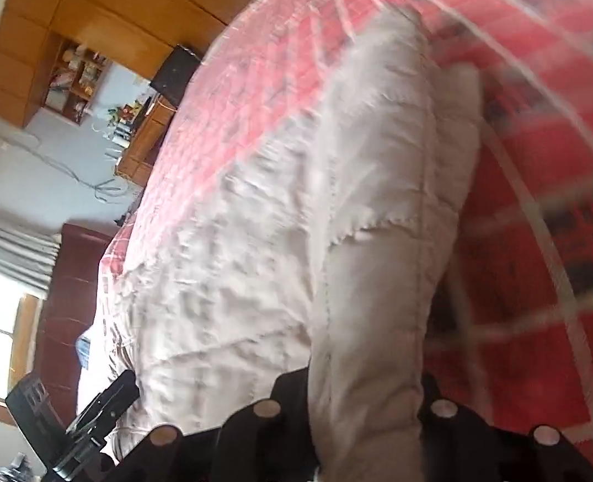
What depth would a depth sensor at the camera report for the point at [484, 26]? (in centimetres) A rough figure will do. About 19 cm.
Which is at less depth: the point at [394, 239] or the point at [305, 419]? the point at [305, 419]
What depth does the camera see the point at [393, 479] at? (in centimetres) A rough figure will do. 6 cm.
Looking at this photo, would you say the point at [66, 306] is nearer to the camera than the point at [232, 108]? no
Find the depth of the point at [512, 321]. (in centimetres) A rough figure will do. Roughly 12 cm.
